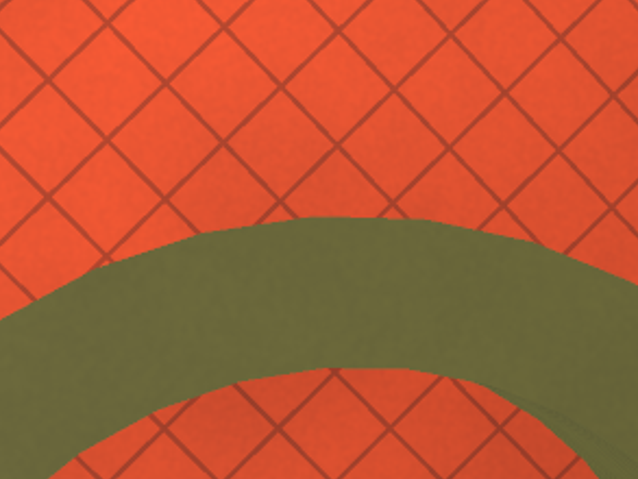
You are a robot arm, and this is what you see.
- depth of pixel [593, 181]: 10.4 centimeters.
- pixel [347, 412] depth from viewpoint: 10.0 centimeters.
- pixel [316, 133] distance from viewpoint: 10.1 centimeters.
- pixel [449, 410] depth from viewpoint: 10.1 centimeters.
